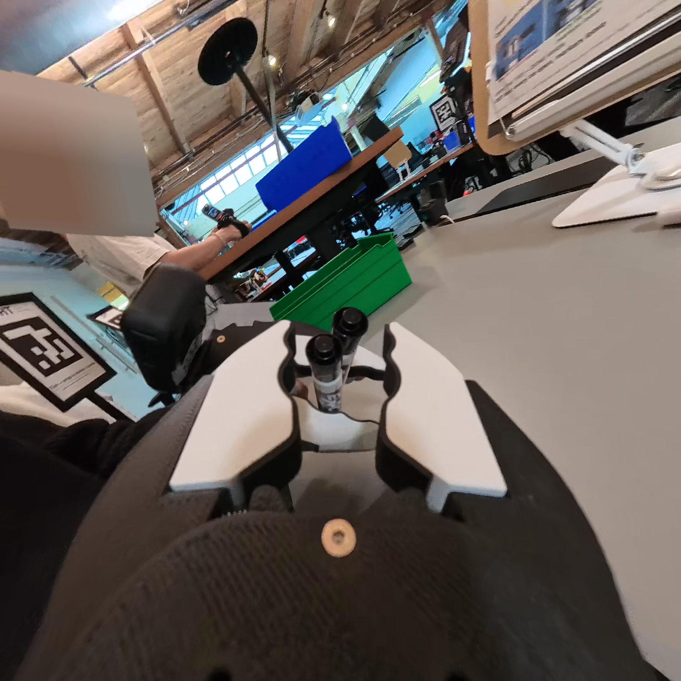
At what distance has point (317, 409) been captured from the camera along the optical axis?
0.196 meters

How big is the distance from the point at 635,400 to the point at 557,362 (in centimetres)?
5.7

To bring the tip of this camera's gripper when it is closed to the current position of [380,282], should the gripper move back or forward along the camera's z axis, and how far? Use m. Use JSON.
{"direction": "forward", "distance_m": 0.385}

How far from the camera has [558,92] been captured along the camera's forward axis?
0.286 m

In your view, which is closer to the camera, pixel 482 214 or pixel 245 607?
pixel 245 607

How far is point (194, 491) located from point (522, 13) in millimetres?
497

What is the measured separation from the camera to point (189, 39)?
347.7cm

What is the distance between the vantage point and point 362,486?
0.803 ft

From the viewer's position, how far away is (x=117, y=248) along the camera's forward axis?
83.2 cm

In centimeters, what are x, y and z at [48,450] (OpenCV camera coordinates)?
(-29.5, 11.1, 28.9)

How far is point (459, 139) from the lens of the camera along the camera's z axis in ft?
6.361

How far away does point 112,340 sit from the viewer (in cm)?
459.9

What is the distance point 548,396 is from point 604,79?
27.6cm

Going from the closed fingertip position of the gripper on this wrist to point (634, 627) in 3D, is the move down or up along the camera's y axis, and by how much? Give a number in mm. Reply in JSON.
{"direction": "down", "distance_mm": 120}

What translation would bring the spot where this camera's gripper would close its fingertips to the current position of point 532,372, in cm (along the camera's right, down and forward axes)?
(15.7, 3.3, 8.7)

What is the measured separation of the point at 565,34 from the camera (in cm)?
26.8

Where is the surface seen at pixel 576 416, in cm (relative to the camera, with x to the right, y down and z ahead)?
(15.4, 5.0, 18.7)

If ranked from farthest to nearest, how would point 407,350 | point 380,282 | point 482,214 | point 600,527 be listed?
point 482,214 → point 380,282 → point 600,527 → point 407,350

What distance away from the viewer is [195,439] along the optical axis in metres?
0.072

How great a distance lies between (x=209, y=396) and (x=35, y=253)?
6.391m

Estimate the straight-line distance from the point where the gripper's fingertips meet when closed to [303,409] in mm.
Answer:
76

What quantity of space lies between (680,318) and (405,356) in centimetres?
22.9

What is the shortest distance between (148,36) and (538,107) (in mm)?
4121

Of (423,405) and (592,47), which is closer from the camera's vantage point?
(423,405)

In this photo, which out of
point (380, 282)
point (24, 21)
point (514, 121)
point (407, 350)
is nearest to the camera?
point (407, 350)

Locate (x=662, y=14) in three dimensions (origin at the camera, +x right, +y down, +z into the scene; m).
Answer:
(0.237, -0.240, 0.211)
